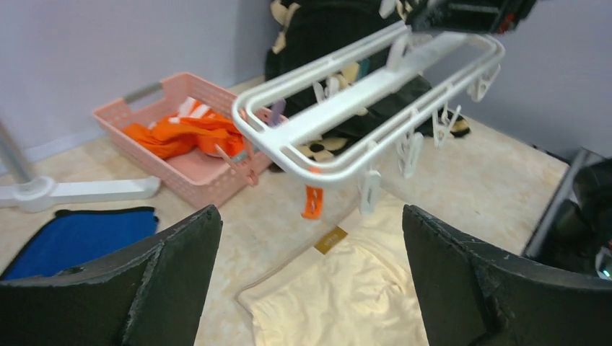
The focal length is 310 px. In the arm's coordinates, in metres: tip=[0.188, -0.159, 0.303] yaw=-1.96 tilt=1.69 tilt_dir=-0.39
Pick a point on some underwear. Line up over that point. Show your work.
Underwear: at (336, 299)
Going straight down, the gripper lands: below the image
Gap right in the image ≈ 0.042 m
Gap up in the image ≈ 0.092 m
Image right, in the arm's axes = (cos(yaw), sin(yaw)) = (cos(-1.96), sin(-1.96)) = (-0.379, -0.925)
Image up, in the arm's axes = (-sin(yaw), cos(yaw)) = (0.925, -0.379)
Move = gap right × image right + gap up × image up = 0.042 × (-0.379, -0.925) + 0.092 × (0.925, -0.379) = (0.069, -0.074) m
Goal = tip + move = (0.188, -0.159) + (0.069, -0.074) = (0.257, -0.233) m
Distance to move = √(0.069² + (-0.074)²) = 0.101 m
Lined up already (within 0.02 m)? 0.101 ≥ 0.02, so no
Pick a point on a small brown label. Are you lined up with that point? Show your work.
Small brown label: at (332, 238)
Going straight down, the gripper lands: below the image
Gap right in the image ≈ 0.041 m
Gap up in the image ≈ 0.189 m
Image right, in the arm's axes = (cos(yaw), sin(yaw)) = (cos(-1.96), sin(-1.96)) = (-0.379, -0.925)
Image up, in the arm's axes = (-sin(yaw), cos(yaw)) = (0.925, -0.379)
Move = gap right × image right + gap up × image up = 0.041 × (-0.379, -0.925) + 0.189 × (0.925, -0.379) = (0.159, -0.110) m
Goal = tip + move = (0.188, -0.159) + (0.159, -0.110) = (0.347, -0.269) m
Distance to move = √(0.159² + (-0.110)²) = 0.193 m
Lined up (within 0.02 m)? 0.193 ≥ 0.02, so no
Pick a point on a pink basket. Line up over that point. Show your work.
Pink basket: at (215, 184)
Going straight down, the gripper lands: below the image
Gap right in the image ≈ -0.134 m
Gap up in the image ≈ 0.229 m
Image right, in the arm's axes = (cos(yaw), sin(yaw)) = (cos(-1.96), sin(-1.96)) = (-0.379, -0.925)
Image up, in the arm's axes = (-sin(yaw), cos(yaw)) = (0.925, -0.379)
Move = gap right × image right + gap up × image up = -0.134 × (-0.379, -0.925) + 0.229 × (0.925, -0.379) = (0.263, 0.037) m
Goal = tip + move = (0.188, -0.159) + (0.263, 0.037) = (0.451, -0.122) m
Distance to move = √(0.263² + 0.037²) = 0.266 m
Lined up already (within 0.02 m)? 0.266 ≥ 0.02, so no
